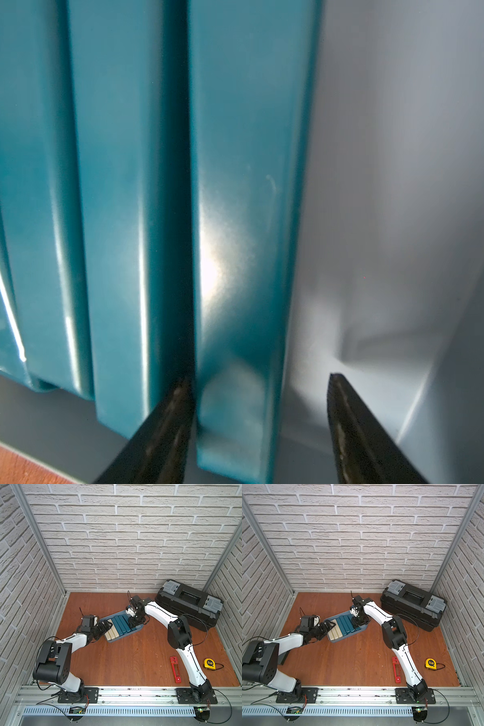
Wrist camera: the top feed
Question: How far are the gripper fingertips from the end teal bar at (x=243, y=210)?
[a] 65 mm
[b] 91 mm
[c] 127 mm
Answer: a

